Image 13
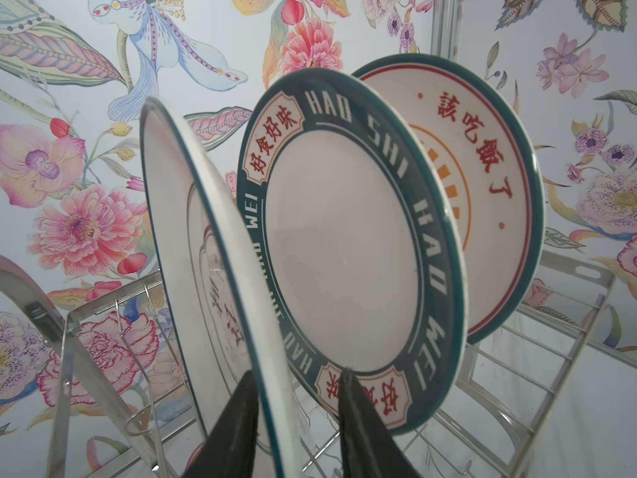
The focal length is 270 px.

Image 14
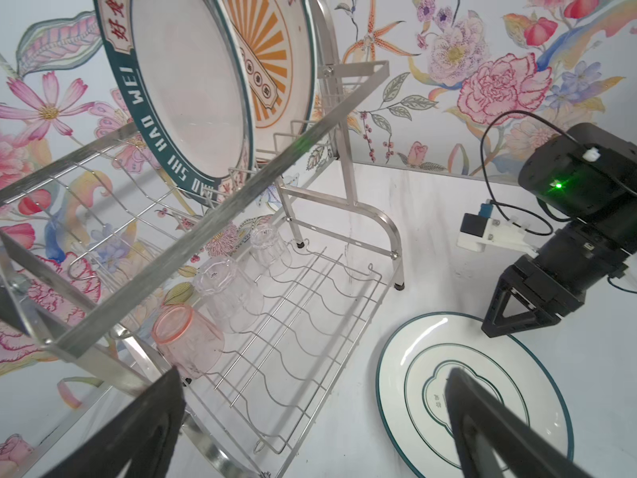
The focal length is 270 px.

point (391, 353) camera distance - 38.2 cm
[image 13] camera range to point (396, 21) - 51.3 cm
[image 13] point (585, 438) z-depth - 40.2 cm
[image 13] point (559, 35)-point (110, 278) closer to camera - point (110, 278)
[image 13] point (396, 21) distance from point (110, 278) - 64.3 cm
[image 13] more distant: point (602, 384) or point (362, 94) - point (602, 384)
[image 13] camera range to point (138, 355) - 42.3 cm
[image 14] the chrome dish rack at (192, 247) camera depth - 13.3 cm
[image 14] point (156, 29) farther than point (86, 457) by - 15.8 cm
